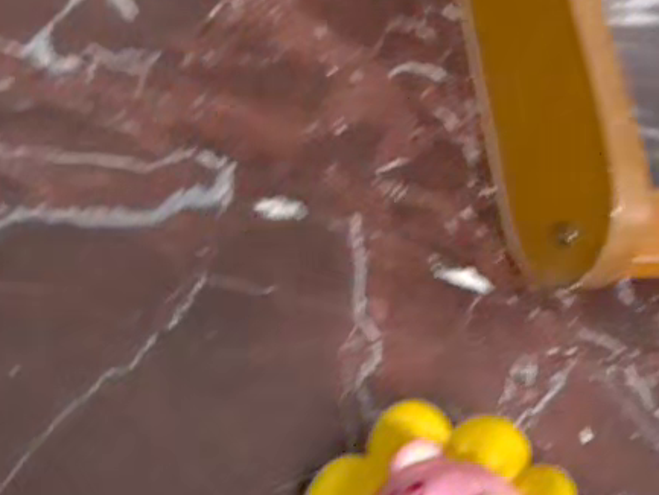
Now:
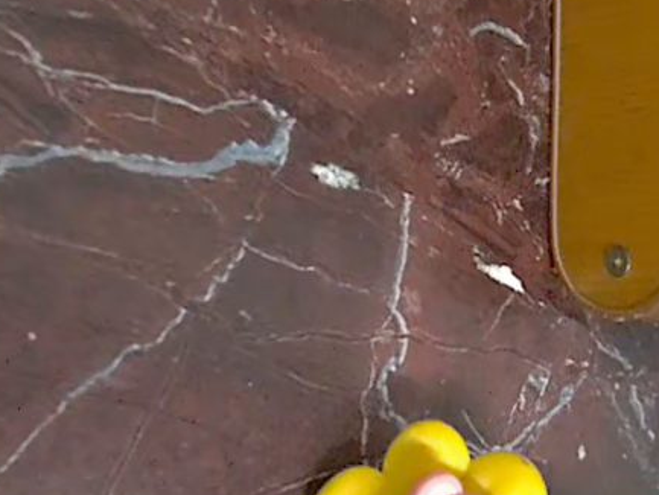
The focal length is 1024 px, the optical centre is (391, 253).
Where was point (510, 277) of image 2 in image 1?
[474, 280]
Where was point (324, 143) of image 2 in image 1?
[265, 182]
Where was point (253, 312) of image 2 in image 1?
[220, 334]
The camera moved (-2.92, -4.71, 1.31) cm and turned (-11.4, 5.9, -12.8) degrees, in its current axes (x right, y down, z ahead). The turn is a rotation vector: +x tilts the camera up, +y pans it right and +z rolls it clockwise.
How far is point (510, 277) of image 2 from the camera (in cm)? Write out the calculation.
In image 1: (474, 280)
Lens distortion: small
Without the rotation = (474, 280) rotated by (11.4, -5.9, 12.8) degrees = (384, 82)
Shift in y = 82 - 277 = -195 px
Pixels from centre = 82 - 253 = -171 px
Depth = (focal length * move down - pixels from centre * move ahead) / shift = (1024 * (-4.71) - (-171) * 1.31) / (-195) = (-4823.04 - (-224.01)) / (-195) = -4599.03 / (-195) = 23.6 cm
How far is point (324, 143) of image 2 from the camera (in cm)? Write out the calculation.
In image 1: (265, 182)
Lens distortion: small, but non-square pixels can throw off triangulation
Depth by eye ~ 20.5 cm
